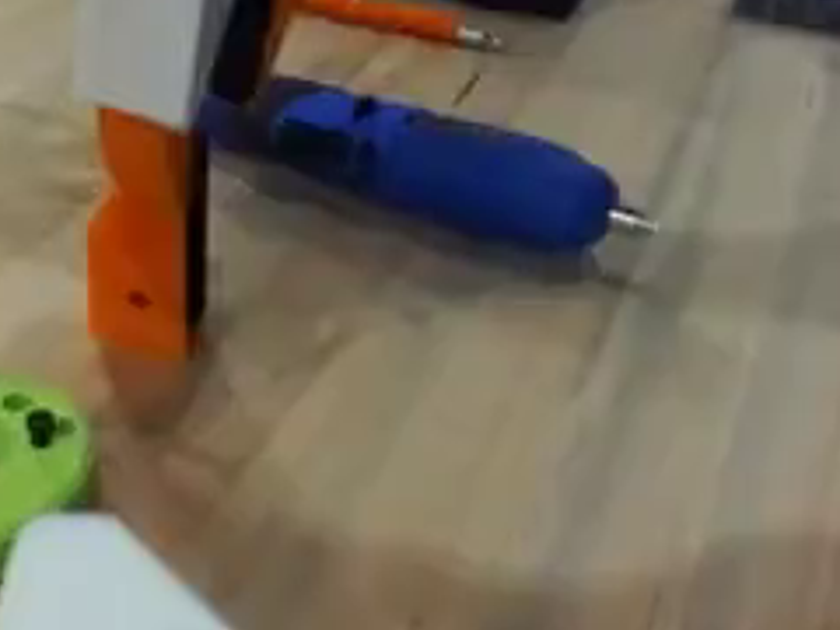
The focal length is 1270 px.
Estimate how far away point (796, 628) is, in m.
0.389
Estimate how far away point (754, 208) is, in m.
0.606
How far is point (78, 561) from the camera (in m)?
0.147
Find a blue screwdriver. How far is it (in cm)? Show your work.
Location: (456, 173)
Edge pixels: (418, 219), (443, 117)
Size in the image = sqrt((443 - 418)^2 + (219 - 117)^2) = 105 px
Real size: about 4.5 cm
Distance = focal length * real size / size in the image = 1270 * 4.5 / 105 = 54.4 cm
